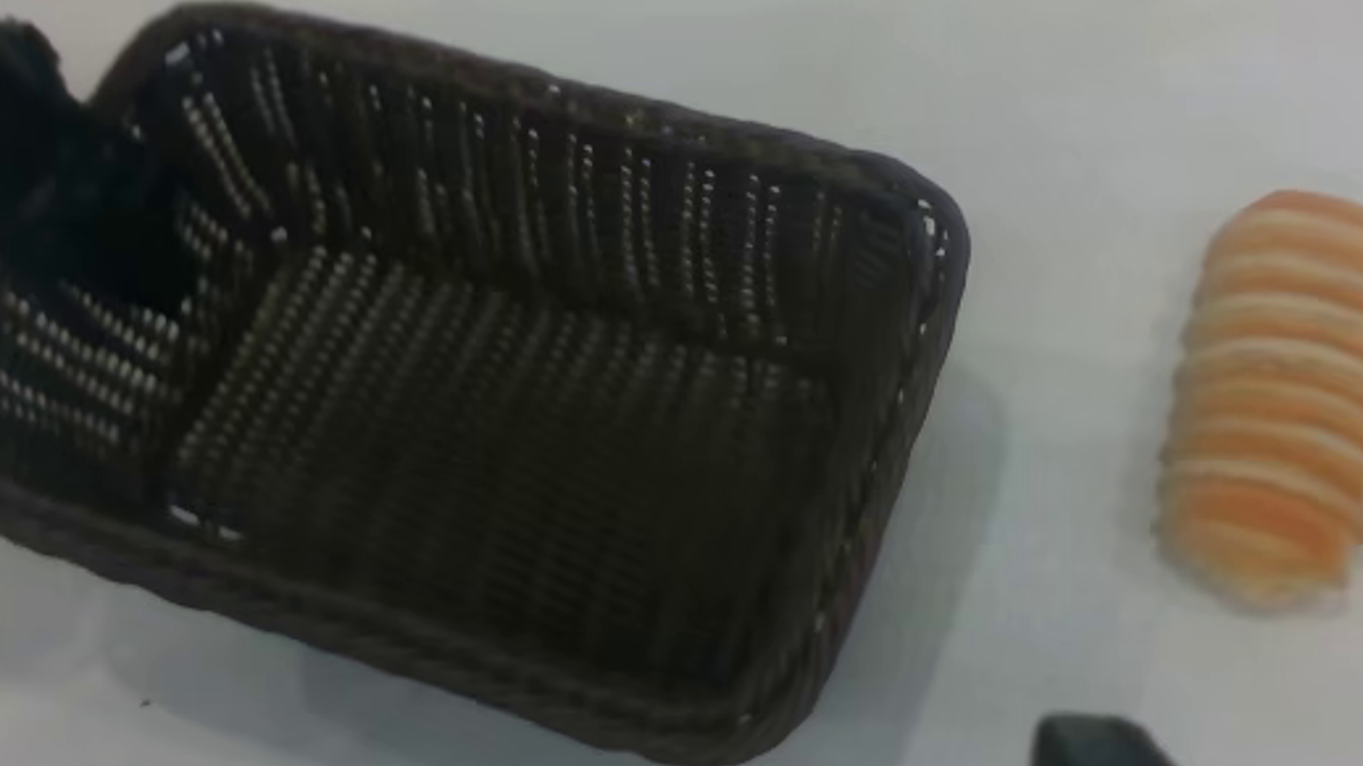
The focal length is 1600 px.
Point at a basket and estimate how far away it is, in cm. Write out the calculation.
Position in the image: (543, 211)
Endpoints: (330, 650), (528, 69)
Apparent size = sqrt((528 - 330)**2 + (650 - 69)**2) = 614 px
Physical size ~ 19.8 cm
Distance = focal length * physical size / apparent size = 1600 * 19.8 / 614 = 51.6 cm
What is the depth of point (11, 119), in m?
0.475
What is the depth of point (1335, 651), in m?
0.475
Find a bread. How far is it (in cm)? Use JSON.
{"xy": [1282, 393], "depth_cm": 47.8}
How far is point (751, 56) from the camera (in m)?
0.691
